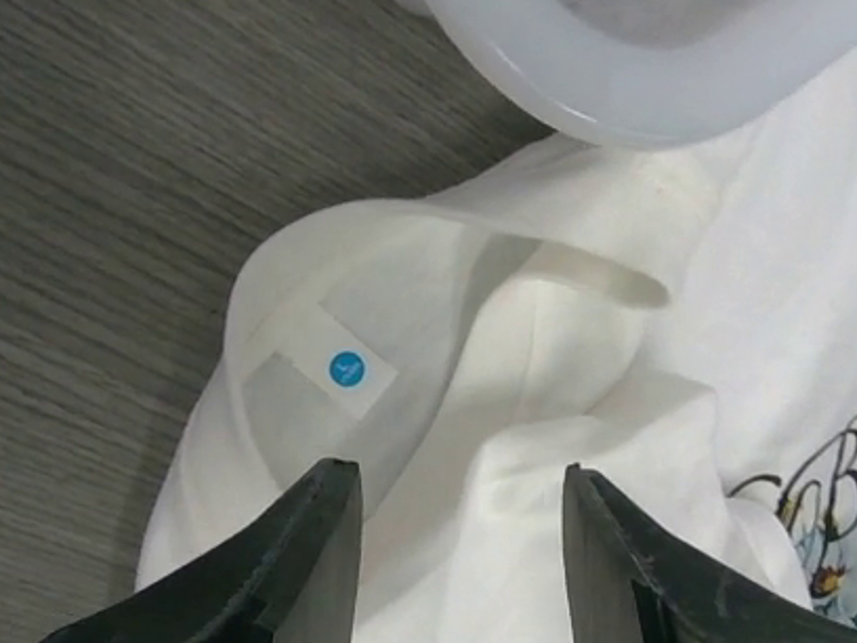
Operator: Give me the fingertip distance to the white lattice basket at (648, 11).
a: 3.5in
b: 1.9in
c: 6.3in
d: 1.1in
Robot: a
